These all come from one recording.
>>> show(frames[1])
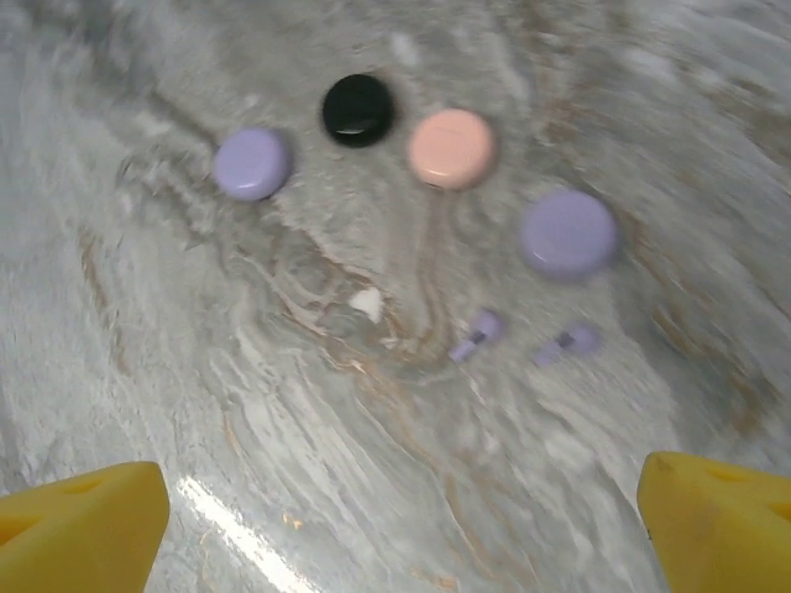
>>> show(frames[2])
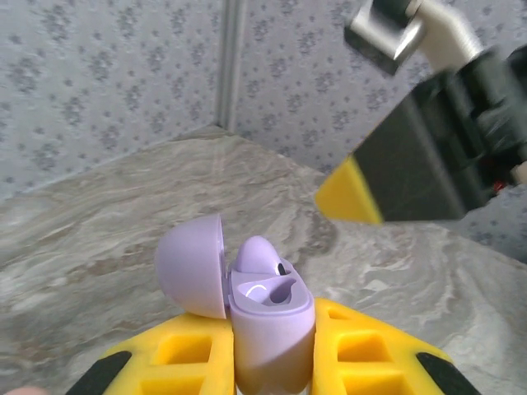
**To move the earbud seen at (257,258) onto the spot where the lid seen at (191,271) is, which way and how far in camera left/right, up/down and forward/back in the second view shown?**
Left: 0.014 metres, then down: 0.000 metres, then back: 0.015 metres.

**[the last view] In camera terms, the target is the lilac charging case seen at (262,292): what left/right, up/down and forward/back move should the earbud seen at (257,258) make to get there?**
Right: 0.001 metres, then down: 0.007 metres, then back: 0.007 metres.

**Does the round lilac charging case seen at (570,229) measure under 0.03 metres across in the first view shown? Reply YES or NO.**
NO.

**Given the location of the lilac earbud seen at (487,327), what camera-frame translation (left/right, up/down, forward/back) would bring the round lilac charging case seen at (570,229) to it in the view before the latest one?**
Left: 0.041 metres, then down: 0.052 metres, then forward: 0.012 metres.

